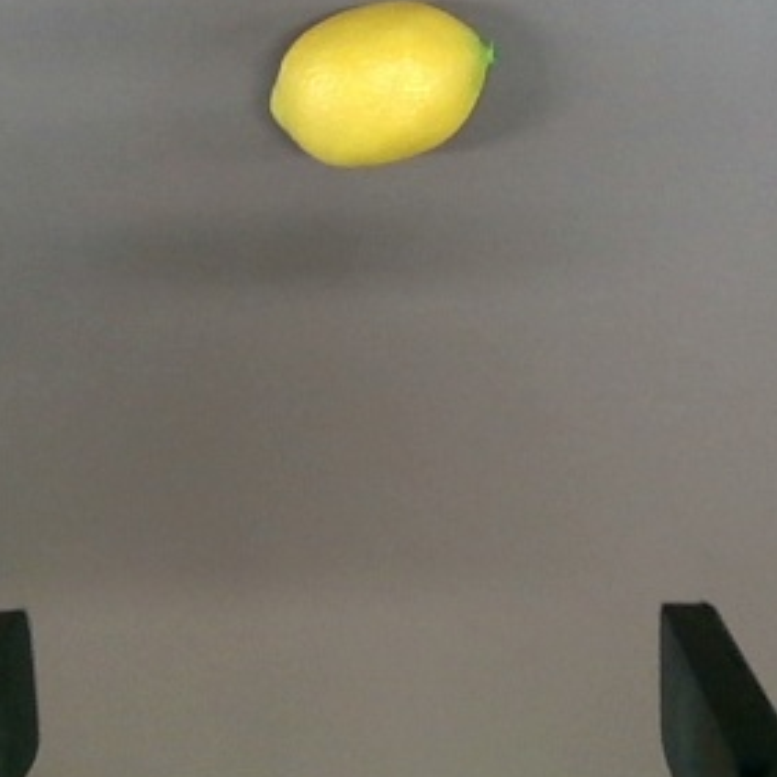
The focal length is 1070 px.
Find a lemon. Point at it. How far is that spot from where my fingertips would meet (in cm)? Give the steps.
Where the fingertips would meet: at (349, 621), depth ≈ 16.4 cm
Lemon: at (378, 84), depth ≈ 41.0 cm
Forward = object depth - fingertip depth = 41.0 - 16.4 = 24.6 cm
Right of the fingertips ≈ -0.5 cm
Down from the fingertips ≈ -11.7 cm
Total distance = √(forward² + right² + down²) = √(24.6² + (-0.5)² + (-11.7)²) = 27.2 cm
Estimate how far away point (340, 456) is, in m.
0.526
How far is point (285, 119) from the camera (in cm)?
42.9
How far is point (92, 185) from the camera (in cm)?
49.0
